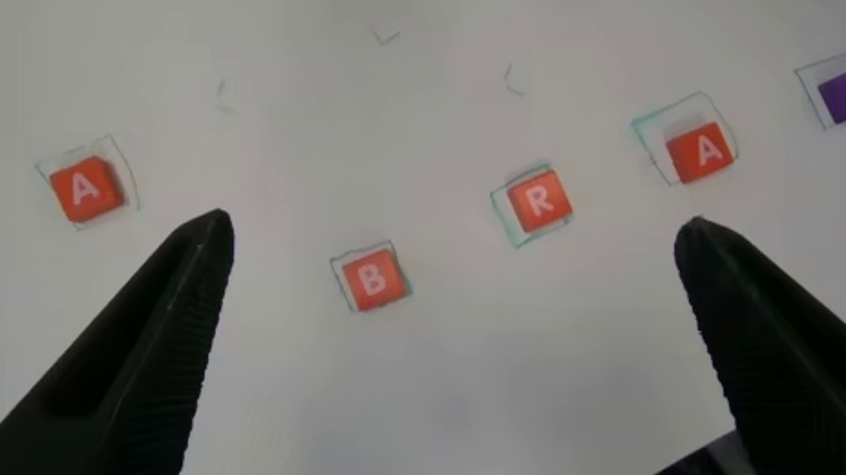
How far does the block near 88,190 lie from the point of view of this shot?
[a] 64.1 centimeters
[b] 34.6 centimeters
[b] 34.6 centimeters
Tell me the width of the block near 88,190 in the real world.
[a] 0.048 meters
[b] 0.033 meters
[b] 0.033 meters
